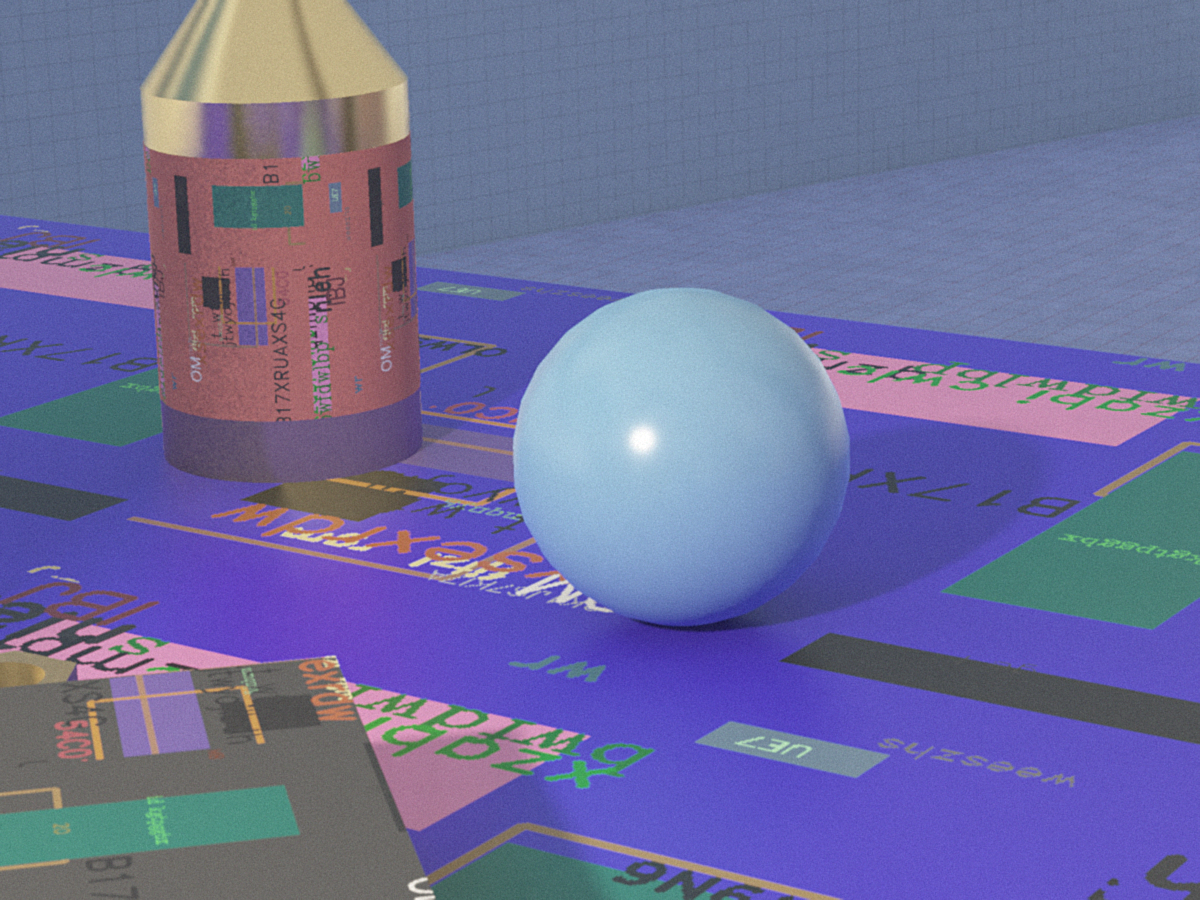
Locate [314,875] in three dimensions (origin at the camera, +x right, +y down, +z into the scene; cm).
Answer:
(-3.9, 5.7, 40.7)

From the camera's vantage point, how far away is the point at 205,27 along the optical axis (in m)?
0.69

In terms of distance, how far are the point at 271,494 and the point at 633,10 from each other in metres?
3.60

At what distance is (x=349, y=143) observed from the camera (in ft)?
2.27

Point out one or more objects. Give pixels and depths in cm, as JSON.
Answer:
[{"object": "ball", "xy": [681, 456], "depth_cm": 56.3}]

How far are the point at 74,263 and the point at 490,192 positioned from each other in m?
3.21

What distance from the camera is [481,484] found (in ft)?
2.30

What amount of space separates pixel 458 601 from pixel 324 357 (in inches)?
4.06

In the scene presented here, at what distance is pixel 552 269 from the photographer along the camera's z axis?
3.99 meters

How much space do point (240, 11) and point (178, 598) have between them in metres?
0.15

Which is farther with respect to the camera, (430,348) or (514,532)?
(430,348)

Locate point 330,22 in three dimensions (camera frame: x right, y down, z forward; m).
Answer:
(-0.062, -0.099, 0.695)

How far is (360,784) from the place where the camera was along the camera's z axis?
1.437 ft

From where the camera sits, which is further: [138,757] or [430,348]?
[430,348]

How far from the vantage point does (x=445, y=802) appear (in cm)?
51.4

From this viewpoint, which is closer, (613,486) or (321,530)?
(613,486)

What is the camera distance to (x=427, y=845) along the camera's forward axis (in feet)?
1.63

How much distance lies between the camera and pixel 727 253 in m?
4.06
